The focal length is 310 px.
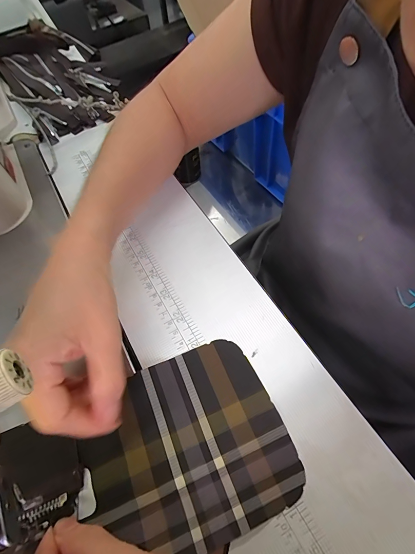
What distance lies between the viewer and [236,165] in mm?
731

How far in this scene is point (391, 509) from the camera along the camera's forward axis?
6.93 inches

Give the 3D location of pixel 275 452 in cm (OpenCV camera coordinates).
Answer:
(4.5, 11.7, 19.6)

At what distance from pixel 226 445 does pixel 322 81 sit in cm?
25.7

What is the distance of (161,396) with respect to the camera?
22.2 cm

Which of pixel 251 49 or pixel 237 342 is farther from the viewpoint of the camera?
pixel 251 49

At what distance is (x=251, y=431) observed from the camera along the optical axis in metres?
0.203

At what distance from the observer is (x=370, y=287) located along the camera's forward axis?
20.9cm

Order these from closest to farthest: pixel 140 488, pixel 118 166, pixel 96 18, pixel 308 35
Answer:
pixel 140 488, pixel 308 35, pixel 118 166, pixel 96 18

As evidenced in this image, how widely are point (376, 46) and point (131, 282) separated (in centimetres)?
23.2

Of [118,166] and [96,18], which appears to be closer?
[118,166]

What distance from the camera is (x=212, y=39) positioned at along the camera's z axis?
0.269 metres

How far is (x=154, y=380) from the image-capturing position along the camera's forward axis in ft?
0.745

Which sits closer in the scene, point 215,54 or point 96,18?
point 215,54

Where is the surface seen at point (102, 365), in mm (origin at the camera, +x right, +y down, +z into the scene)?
(-61, 52, 176)

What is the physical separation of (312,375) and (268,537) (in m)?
0.103

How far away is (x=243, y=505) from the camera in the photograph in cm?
18.0

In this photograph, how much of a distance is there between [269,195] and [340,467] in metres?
0.589

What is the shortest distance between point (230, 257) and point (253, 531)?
0.204 metres

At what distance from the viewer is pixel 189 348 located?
9.44 inches

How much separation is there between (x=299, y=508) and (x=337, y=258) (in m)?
0.166

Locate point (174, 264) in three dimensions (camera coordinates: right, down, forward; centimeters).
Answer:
(-3.1, -1.1, 28.7)

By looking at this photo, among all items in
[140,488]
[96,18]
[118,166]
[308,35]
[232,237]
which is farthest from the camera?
[96,18]
